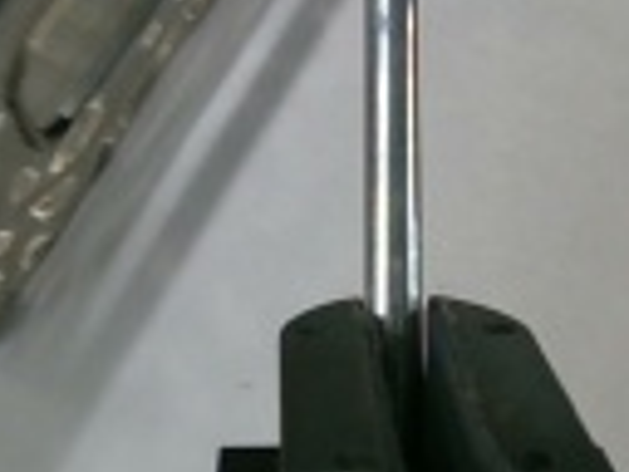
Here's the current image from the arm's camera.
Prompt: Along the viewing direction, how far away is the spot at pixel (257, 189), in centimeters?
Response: Around 22.1 centimeters.

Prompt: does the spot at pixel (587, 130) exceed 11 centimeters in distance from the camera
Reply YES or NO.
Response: YES.

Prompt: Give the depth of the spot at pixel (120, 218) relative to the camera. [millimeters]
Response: Around 218 millimeters.

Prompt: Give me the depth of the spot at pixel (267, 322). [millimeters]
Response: Around 212 millimeters.

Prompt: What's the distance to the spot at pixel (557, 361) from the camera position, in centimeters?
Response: Around 20.9 centimeters.

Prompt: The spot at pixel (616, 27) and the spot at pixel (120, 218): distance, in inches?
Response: Around 4.5 inches.

